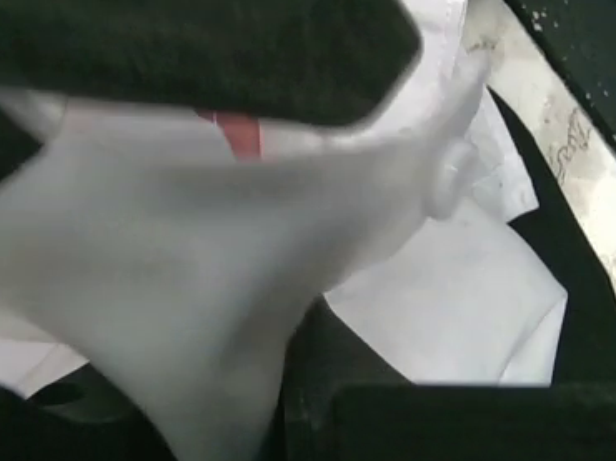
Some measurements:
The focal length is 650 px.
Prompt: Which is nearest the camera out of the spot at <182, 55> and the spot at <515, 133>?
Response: the spot at <182, 55>

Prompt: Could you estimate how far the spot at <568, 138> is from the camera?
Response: 333 millimeters

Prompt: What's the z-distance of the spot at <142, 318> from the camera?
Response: 80 millimeters

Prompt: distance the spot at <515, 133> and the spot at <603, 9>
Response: 79 millimeters

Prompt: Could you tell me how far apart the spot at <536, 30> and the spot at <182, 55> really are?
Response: 333 millimeters

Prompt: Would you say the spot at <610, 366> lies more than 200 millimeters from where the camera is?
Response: yes

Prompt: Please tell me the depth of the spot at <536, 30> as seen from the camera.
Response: 336 millimeters

